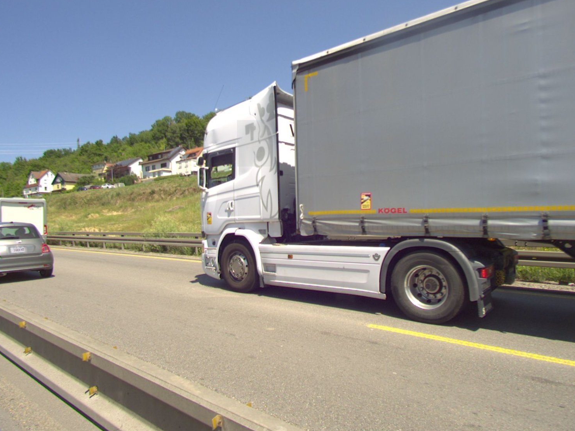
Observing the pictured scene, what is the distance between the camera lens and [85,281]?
9631mm

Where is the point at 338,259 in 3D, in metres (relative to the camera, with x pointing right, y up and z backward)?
(0.81, -0.69, -6.17)

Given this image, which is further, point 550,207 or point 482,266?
point 482,266

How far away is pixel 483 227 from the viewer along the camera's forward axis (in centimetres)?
479

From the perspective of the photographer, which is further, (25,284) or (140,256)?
(140,256)

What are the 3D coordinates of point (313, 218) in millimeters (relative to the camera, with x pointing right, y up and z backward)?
(432, -46, -6451)

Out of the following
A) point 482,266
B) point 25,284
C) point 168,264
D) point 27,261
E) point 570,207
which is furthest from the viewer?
point 168,264

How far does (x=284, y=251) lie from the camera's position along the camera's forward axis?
683 cm

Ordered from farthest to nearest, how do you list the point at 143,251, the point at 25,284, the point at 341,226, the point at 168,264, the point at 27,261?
the point at 143,251, the point at 168,264, the point at 25,284, the point at 27,261, the point at 341,226

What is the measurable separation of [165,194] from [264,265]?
69.2 metres

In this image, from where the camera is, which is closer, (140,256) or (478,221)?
(478,221)

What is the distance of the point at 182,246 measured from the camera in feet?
50.1

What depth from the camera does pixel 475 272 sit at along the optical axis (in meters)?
4.86

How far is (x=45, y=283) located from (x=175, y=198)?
62299 mm

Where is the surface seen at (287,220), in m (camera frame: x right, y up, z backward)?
(-0.01, -0.08, -6.85)

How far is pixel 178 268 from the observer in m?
12.0

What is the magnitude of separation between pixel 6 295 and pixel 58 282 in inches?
56.1

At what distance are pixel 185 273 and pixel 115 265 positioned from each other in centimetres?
409

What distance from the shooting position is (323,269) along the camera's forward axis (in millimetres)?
6259

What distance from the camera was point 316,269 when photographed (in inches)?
252

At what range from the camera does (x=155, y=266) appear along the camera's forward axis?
12655 millimetres

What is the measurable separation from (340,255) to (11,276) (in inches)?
279

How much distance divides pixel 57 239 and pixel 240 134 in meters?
5.19
